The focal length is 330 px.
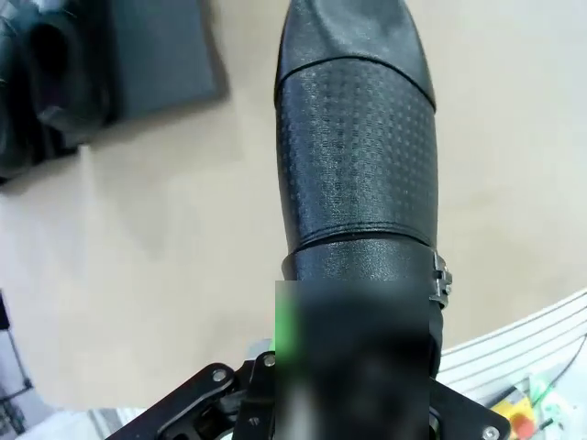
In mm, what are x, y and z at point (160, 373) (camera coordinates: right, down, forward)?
(-182, 201, 398)

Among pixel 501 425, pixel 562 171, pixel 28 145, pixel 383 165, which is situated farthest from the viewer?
pixel 562 171

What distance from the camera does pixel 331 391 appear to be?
0.085 m

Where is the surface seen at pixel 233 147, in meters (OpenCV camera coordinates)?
(-0.072, -0.092, 0.382)

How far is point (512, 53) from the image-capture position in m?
0.346

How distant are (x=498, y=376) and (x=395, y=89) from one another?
0.597 meters

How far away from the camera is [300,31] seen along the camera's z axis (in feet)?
0.417

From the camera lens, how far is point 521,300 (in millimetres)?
357

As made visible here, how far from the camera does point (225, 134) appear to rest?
1.252ft

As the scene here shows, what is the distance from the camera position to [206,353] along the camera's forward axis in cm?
39.2

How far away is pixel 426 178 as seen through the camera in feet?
0.411

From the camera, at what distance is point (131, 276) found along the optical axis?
398 millimetres

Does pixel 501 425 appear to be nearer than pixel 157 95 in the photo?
Yes

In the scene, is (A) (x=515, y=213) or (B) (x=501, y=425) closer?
(B) (x=501, y=425)

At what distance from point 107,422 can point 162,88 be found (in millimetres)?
1790

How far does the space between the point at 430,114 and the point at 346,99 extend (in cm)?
4.1

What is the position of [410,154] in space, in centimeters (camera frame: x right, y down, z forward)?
(4.5, -2.7, 12.2)

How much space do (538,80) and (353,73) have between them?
16.29 inches

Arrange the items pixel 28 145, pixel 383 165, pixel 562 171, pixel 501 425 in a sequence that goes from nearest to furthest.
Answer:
pixel 501 425, pixel 383 165, pixel 28 145, pixel 562 171

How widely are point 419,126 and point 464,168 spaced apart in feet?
0.921

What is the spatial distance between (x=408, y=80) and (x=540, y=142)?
1.184 feet

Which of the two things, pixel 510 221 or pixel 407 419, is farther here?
pixel 510 221

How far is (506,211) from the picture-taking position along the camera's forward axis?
1.170ft
